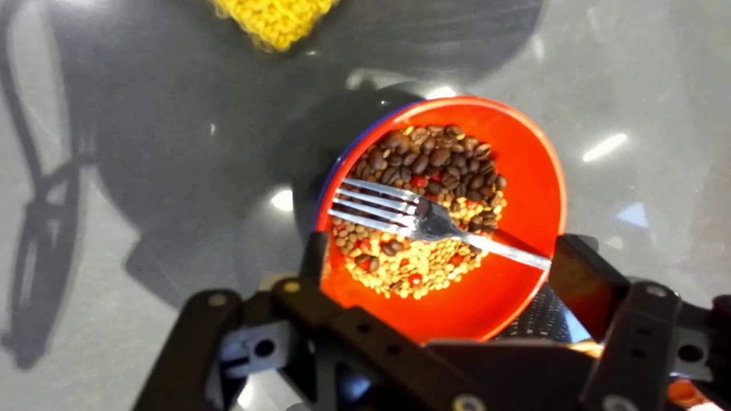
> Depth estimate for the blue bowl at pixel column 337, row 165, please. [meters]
0.203 m
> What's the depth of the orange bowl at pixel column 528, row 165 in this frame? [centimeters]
22.8 cm
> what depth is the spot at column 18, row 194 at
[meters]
0.205 m
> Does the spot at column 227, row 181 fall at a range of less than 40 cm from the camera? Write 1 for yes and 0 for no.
1
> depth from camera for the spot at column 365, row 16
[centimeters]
22.3 cm
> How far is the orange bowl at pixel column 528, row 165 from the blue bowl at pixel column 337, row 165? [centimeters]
10.5 cm
